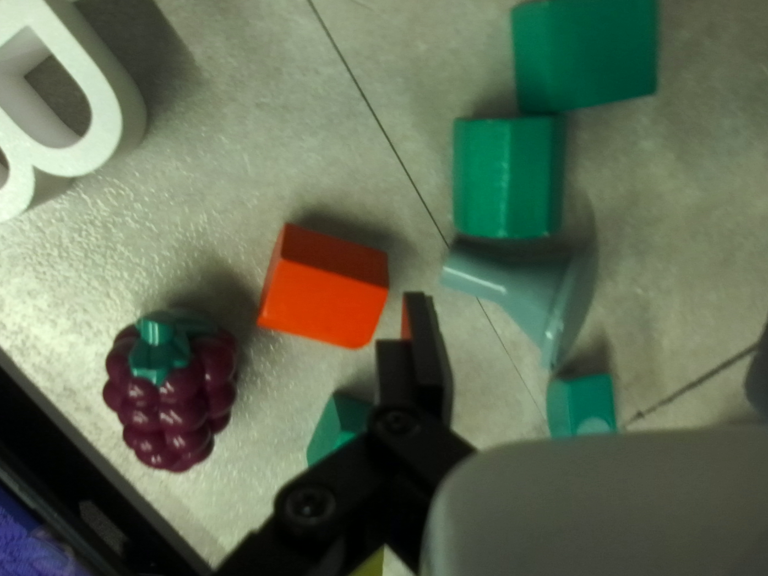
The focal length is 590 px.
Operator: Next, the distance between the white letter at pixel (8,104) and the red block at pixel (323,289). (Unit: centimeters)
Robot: Around 11.1 centimeters.
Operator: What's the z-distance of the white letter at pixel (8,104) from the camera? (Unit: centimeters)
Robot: The white letter at pixel (8,104) sits about 17.4 centimeters away.
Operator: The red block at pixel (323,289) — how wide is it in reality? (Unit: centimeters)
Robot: 4.3 centimeters wide.
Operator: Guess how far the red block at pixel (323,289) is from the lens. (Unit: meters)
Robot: Close to 0.203 meters.
